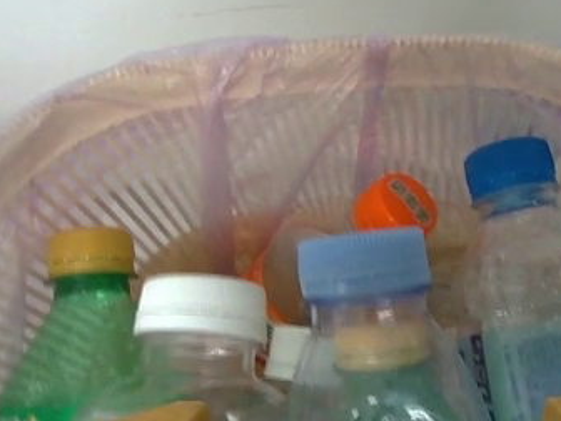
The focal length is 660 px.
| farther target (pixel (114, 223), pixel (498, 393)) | pixel (114, 223) |
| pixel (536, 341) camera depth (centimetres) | 20.4 |
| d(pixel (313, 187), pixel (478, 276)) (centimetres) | 9.0 |
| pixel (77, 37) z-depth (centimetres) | 51.5 |
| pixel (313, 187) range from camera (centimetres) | 29.0 |
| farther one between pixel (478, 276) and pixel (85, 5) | pixel (85, 5) |
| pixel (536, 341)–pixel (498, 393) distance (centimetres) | 2.1 |
